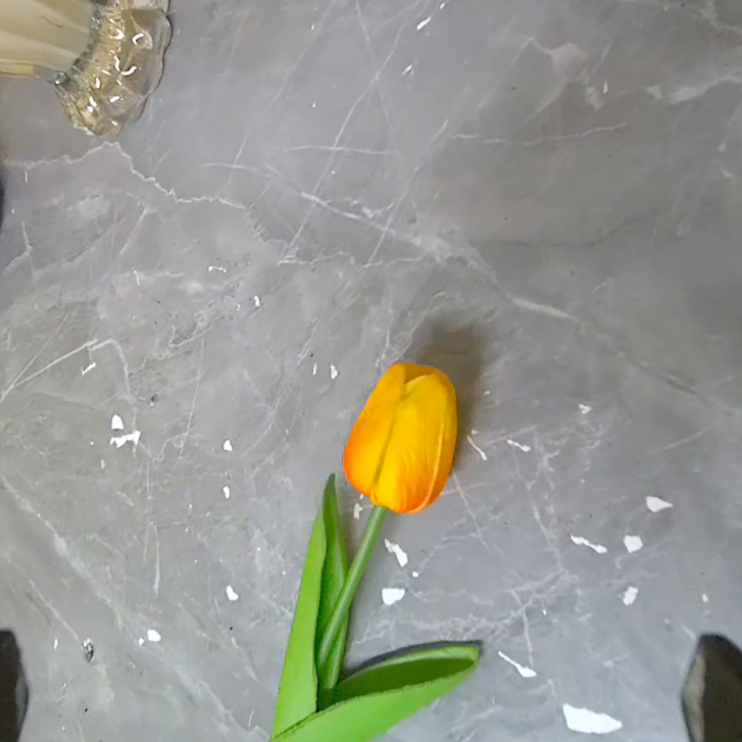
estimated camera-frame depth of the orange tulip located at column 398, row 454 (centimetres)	21.4
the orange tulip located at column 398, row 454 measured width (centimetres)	3.2
